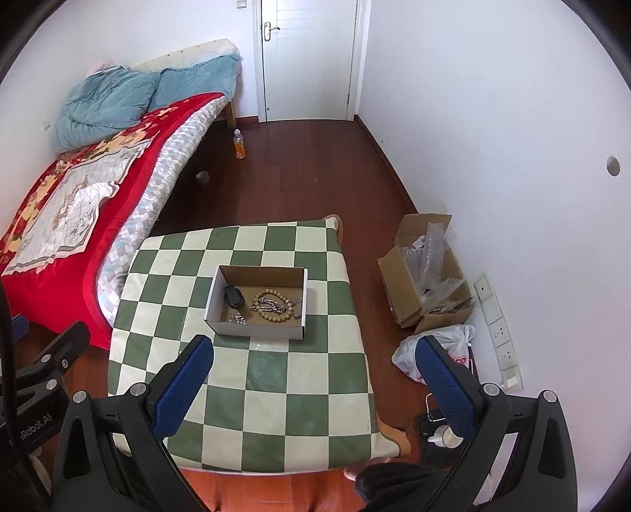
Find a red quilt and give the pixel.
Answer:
[62, 287]

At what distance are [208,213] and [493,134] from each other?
1395 mm

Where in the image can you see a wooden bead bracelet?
(272, 315)

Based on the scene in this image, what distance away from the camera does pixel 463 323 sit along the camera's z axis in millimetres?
828

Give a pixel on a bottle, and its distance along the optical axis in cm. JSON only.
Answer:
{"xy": [239, 145], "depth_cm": 152.0}

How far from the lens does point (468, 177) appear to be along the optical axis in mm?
739

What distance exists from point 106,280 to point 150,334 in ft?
0.77

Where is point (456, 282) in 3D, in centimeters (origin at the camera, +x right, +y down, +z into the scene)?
(51.4, 5.3, 76.6)

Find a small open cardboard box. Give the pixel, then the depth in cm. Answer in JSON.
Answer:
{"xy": [256, 329], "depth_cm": 40.7}

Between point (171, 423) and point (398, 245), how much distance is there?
3.099ft

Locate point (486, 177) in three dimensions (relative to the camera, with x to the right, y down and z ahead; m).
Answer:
(0.597, -0.313, 0.642)

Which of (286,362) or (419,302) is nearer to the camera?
(286,362)

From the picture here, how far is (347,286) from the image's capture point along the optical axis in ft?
1.71

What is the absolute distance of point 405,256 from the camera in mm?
964

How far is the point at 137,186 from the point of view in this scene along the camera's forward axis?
679mm

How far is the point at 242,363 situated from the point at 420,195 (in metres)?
1.15

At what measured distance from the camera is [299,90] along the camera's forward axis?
1.78 m

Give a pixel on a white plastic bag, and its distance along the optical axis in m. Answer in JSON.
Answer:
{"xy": [457, 337], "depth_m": 0.682}

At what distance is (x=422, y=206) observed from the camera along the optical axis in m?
1.15

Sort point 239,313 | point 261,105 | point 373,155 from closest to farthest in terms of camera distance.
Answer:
point 239,313
point 373,155
point 261,105

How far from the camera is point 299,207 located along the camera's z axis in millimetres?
1300

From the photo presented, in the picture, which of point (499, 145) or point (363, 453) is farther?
point (499, 145)
